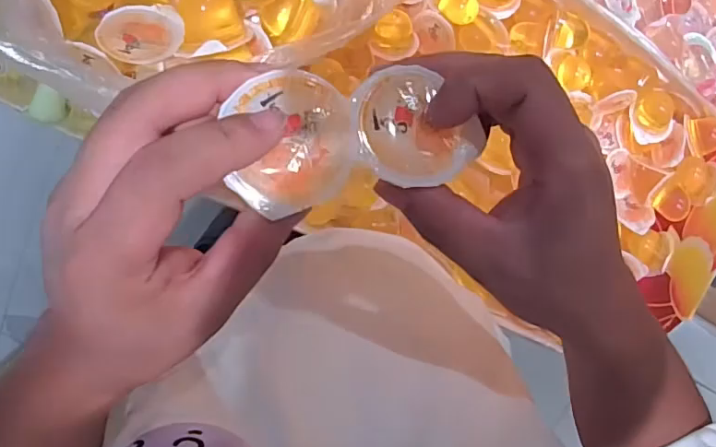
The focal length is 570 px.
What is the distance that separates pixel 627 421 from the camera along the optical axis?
0.299 meters

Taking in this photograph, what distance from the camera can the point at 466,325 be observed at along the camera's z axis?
1.150 ft

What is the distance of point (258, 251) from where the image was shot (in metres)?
0.195

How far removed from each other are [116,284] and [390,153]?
4.21 inches

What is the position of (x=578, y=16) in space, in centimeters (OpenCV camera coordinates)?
(21.1, -19.5, 48.3)

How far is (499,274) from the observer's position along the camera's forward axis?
0.723ft

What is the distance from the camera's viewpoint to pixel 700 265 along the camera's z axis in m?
0.445

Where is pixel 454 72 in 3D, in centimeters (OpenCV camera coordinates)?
(3.5, -5.5, 20.0)

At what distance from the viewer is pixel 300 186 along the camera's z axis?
0.623 feet

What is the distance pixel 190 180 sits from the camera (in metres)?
0.157

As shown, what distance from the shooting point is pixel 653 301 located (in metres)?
0.473

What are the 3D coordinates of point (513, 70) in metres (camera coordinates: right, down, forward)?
(0.055, -0.054, 0.191)

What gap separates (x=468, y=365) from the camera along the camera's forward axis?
32.5 centimetres
